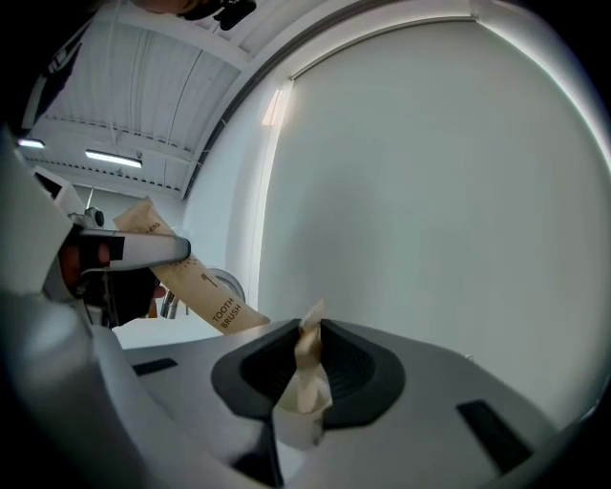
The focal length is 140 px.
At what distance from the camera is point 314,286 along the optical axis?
419 millimetres

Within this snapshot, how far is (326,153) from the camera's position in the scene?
46.8 centimetres

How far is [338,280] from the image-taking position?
1.246 ft

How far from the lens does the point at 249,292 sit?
55.9 centimetres

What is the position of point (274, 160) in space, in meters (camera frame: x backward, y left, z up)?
(-0.643, 0.160, 0.418)

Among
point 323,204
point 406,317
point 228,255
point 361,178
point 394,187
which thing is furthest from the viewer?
point 228,255

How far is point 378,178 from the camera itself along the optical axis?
0.353 meters

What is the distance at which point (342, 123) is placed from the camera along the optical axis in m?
0.447

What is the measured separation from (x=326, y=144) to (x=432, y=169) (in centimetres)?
37.1

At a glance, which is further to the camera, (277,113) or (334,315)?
(277,113)

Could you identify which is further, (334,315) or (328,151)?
(328,151)

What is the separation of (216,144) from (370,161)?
2123 mm

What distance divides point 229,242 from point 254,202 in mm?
200

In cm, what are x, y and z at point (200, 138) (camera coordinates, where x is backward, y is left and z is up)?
(-150.8, 153.7, 153.6)

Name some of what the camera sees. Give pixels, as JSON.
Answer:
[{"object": "long tan paper wrapper", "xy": [204, 290]}]

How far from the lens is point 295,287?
0.459 metres

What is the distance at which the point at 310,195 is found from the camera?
0.476 meters

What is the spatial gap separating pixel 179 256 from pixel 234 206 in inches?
19.39
